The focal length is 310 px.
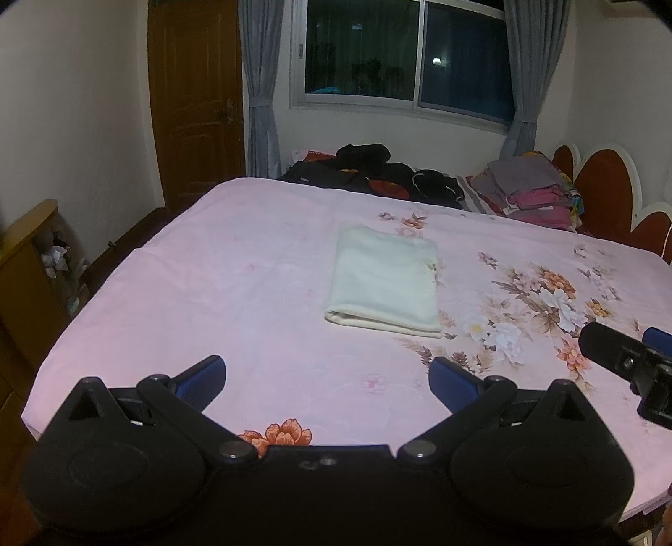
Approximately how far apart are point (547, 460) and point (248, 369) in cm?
37.6

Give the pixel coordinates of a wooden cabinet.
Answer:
[25, 261]

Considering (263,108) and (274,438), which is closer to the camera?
(274,438)

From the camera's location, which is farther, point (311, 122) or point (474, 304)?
point (311, 122)

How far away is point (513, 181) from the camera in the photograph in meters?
1.601

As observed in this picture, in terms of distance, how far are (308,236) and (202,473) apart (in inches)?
24.59

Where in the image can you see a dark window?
(403,55)

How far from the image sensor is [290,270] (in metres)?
0.557

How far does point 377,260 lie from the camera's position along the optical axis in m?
0.547

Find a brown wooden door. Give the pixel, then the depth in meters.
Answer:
(198, 97), 1.911 meters

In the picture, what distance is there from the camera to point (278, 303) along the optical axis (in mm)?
490

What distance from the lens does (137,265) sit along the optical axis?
0.528 m

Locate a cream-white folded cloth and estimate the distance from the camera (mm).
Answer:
(384,282), 514 mm

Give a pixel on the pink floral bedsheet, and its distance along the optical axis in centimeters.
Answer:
[210, 273], 53.2 centimeters

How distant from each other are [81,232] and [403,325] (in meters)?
2.254

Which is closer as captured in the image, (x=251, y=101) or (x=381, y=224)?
(x=381, y=224)

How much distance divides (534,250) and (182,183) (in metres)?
2.558

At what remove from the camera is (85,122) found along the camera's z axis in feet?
4.705

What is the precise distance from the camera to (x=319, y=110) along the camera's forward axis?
6.415 feet

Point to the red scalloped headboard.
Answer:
(605, 181)

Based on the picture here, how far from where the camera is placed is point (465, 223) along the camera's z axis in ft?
2.533

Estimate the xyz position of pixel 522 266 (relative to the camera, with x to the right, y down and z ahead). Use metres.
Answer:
(0.454, -0.044, 0.633)

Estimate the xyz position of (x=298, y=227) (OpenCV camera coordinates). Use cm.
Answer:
(-6.8, -12.7, 68.6)
